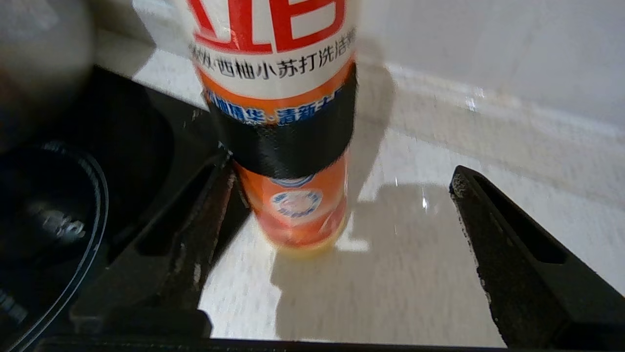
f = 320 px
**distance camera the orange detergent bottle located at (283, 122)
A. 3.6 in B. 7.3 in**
A. 3.6 in

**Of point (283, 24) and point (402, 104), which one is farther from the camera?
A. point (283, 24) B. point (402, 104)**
B. point (402, 104)

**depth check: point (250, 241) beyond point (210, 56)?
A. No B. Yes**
B. Yes

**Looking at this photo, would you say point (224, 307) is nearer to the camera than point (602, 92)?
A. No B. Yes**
B. Yes

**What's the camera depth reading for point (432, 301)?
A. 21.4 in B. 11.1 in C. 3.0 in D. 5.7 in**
D. 5.7 in

